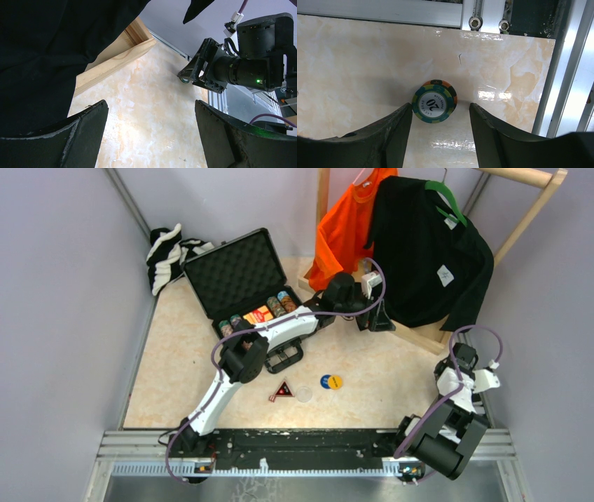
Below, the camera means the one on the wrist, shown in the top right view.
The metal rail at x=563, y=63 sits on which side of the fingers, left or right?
right
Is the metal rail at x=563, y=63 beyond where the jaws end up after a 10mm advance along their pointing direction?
Yes
